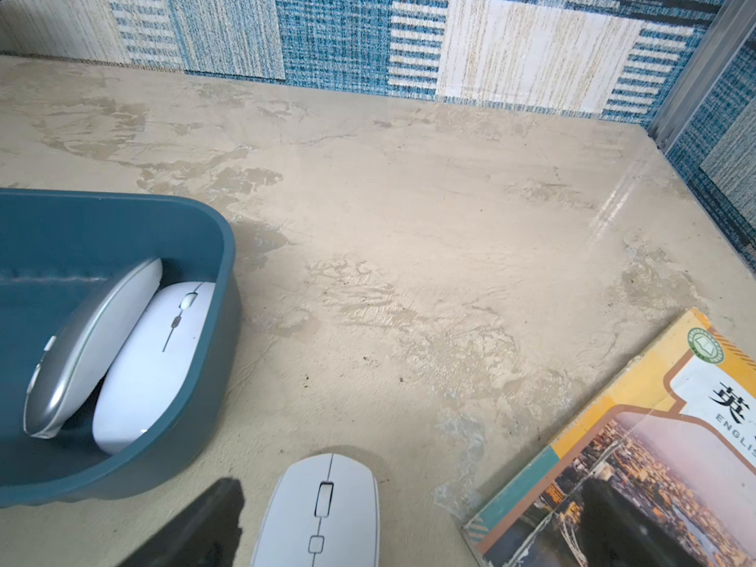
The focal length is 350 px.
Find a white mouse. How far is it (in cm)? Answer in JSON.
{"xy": [314, 566], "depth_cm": 15.8}
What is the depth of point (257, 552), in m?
0.163
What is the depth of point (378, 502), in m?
0.186
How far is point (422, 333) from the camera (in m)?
0.268
